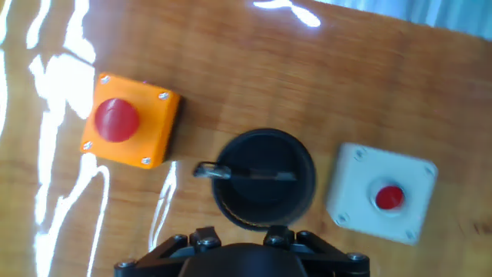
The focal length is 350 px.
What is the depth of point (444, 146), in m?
0.383
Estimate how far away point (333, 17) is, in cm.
38.2
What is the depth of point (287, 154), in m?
0.322
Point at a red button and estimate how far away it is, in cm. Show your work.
Location: (117, 115)
Edge pixels: (116, 98), (116, 141)
Size in the image = 141 - 98 = 43 px
Actual size ≈ 3.8 cm
Depth = focal length * actual size / size in the image = 350 * 3.8 / 43 = 30.9 cm
